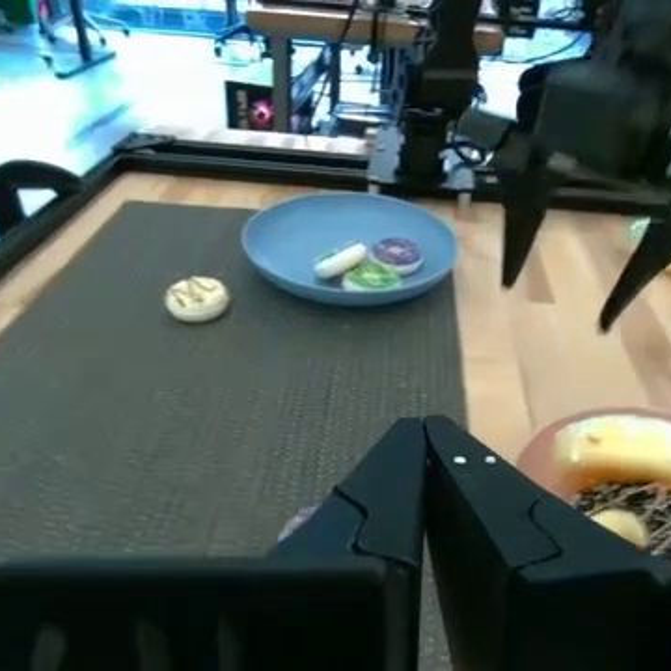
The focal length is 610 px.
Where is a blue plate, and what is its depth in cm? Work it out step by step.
Pixel: (306, 224)
Edge pixels: (245, 250), (455, 250)
Apparent size = 455 - 245 = 210 px
Real size ≈ 19.8 cm
Depth = focal length * real size / apparent size = 610 * 19.8 / 210 = 57.5 cm
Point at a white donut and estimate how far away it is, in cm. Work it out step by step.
Pixel: (194, 297)
Edge pixels: (164, 299), (228, 299)
Apparent size = 228 - 164 = 64 px
Real size ≈ 5.1 cm
Depth = focal length * real size / apparent size = 610 * 5.1 / 64 = 48.6 cm
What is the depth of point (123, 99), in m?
3.939
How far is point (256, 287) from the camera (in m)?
0.543
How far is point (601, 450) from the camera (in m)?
0.311
